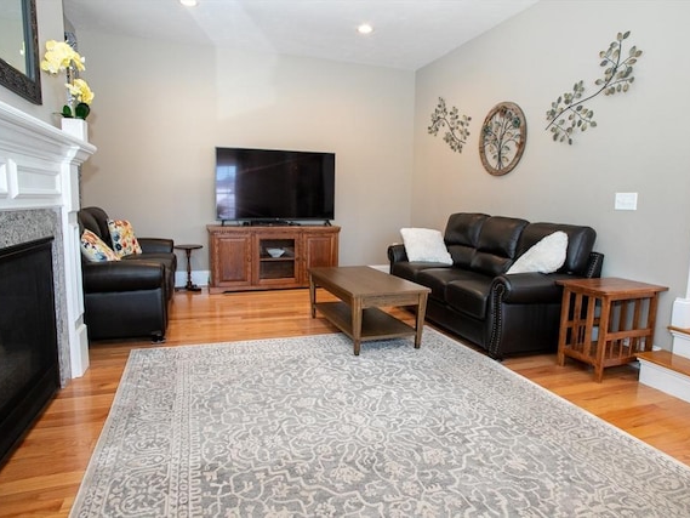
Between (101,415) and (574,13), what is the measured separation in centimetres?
427

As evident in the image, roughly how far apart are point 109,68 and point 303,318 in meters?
3.53

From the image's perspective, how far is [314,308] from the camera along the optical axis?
400 centimetres

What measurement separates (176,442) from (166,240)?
126 inches

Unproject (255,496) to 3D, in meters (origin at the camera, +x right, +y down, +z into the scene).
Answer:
(-0.33, 0.87, 1.61)

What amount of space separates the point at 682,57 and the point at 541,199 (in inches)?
56.2

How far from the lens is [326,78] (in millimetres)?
5640

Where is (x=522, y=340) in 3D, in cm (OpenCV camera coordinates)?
(123, 57, 301)

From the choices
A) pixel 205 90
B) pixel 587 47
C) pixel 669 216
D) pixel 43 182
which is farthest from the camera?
pixel 205 90

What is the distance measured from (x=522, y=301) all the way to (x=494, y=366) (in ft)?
1.58

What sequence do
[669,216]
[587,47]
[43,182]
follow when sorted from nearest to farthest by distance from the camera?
[43,182] → [669,216] → [587,47]

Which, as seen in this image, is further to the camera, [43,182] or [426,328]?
[426,328]

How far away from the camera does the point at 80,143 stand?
2.55 meters

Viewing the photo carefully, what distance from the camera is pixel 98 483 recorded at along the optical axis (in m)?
1.69

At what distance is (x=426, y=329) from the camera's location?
372 centimetres

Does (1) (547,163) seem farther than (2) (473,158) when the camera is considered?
No

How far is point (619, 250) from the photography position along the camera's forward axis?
312 cm

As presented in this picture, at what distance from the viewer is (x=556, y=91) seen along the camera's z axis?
3638 millimetres

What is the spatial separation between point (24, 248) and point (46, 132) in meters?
0.55

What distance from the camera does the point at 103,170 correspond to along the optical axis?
497cm

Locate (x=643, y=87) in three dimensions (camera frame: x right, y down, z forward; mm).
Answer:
(2029, -1162, 2919)

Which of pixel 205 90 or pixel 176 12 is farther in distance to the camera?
pixel 205 90

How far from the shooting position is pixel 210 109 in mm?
5232
